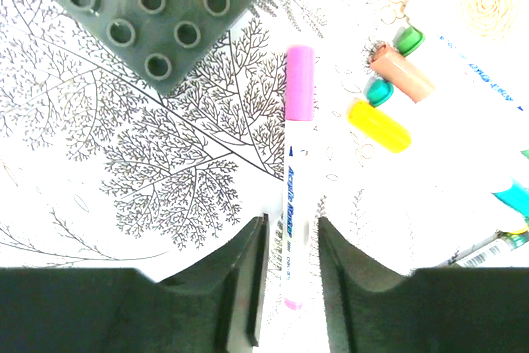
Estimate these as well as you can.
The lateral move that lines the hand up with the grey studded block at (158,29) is five centimetres to the left.
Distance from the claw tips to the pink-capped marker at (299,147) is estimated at three centimetres.
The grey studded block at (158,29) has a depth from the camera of eleven centimetres.
